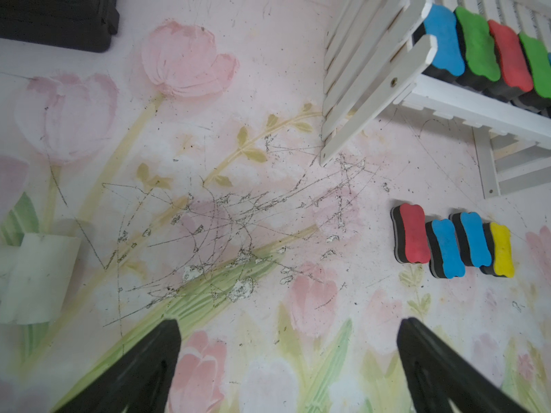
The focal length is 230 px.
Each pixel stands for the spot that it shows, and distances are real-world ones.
Input: How far do you reckon the spot at (41, 280) is from the spot at (82, 297)?
Output: That's roughly 0.039m.
Input: How far does the spot at (362, 235) sit from the spot at (201, 331)?
Output: 0.207m
Input: Could you estimate how far the spot at (20, 208) is from the camera?
Output: I'd estimate 0.223m.
